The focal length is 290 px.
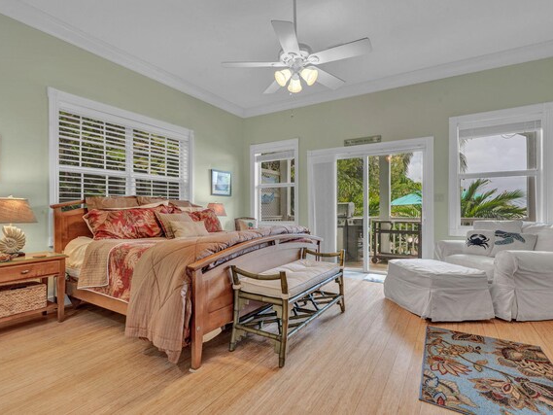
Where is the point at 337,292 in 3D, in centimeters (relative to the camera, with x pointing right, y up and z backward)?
(78, -107, -375)

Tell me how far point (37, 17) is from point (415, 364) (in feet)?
14.9

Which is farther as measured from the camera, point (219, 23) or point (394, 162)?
point (394, 162)

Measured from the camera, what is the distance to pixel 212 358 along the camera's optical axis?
2058 millimetres

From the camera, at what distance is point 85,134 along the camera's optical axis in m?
3.43

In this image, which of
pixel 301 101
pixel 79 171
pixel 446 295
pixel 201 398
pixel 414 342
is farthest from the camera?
pixel 301 101

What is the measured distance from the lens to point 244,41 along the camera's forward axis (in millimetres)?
3429

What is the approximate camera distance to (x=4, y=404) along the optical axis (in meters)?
1.57

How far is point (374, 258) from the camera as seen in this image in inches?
192

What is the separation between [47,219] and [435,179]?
15.7ft

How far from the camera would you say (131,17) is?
3.02 metres

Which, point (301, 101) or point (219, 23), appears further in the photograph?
point (301, 101)

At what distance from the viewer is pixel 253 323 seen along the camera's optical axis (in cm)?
226

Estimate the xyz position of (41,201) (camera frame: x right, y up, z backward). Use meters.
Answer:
(-2.41, 0.06, -3.00)

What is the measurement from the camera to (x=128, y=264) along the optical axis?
228cm

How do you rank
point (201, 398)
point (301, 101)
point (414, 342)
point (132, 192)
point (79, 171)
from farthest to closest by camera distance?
1. point (301, 101)
2. point (132, 192)
3. point (79, 171)
4. point (414, 342)
5. point (201, 398)

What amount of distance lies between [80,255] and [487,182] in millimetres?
4908

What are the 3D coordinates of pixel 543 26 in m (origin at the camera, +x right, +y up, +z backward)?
(2.88, 1.95, -3.20)

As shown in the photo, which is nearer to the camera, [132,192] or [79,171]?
[79,171]

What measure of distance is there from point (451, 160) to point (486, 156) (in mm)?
428

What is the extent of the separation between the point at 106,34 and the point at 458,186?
4752 millimetres

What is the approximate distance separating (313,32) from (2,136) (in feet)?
10.7

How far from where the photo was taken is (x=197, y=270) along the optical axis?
1831mm
